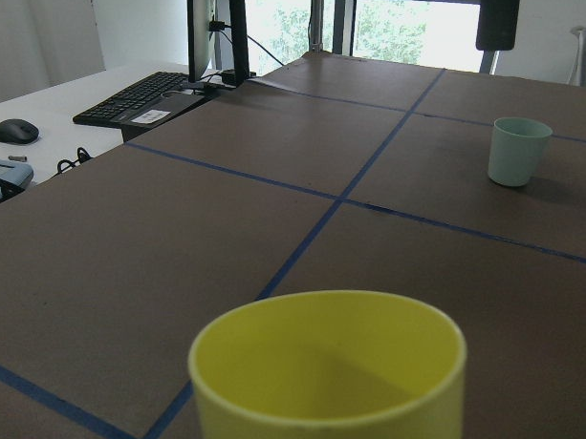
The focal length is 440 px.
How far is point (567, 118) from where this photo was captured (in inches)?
35.60

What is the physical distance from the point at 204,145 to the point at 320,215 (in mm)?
286

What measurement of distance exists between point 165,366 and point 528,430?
292 millimetres

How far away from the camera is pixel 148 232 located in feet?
1.79

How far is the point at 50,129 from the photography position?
3.408 ft

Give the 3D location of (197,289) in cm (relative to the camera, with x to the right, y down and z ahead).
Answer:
(-9.9, 7.3, 45.9)

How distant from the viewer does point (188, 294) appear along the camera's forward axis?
45.4 cm

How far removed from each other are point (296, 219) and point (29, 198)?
36.6 centimetres

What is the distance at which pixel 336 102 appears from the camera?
95.6 cm

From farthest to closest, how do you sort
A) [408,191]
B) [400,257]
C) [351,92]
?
[351,92] > [408,191] > [400,257]

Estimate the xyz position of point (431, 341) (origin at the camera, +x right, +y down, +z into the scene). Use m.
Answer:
(0.044, 0.038, 0.139)

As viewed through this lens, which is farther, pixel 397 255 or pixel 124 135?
pixel 124 135

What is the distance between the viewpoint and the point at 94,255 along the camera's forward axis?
505 millimetres

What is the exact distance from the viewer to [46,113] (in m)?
1.13

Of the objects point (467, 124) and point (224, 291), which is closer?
point (224, 291)

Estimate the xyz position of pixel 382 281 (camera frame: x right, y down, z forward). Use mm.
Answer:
(96, 66, 475)

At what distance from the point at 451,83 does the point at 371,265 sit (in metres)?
0.78

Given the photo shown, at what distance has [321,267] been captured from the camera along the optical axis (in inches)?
19.36

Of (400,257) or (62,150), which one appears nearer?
(400,257)

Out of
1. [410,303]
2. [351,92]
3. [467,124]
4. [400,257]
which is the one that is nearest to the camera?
[410,303]

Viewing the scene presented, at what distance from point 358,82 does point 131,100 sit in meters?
0.58

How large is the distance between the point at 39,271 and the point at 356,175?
43.8 centimetres

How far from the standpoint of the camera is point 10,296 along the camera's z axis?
0.45 metres
